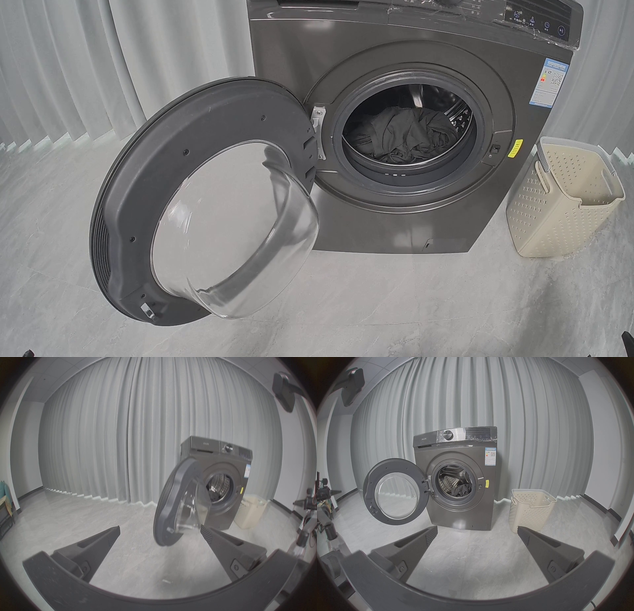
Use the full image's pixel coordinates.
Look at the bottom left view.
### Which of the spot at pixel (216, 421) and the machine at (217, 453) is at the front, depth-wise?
machine at (217, 453)

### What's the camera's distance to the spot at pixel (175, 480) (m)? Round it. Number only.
0.27

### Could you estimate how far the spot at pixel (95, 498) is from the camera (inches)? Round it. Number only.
51

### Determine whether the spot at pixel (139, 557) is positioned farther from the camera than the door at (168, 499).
Yes.

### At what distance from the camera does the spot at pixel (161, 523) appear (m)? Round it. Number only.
0.25

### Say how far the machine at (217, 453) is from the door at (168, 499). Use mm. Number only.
530

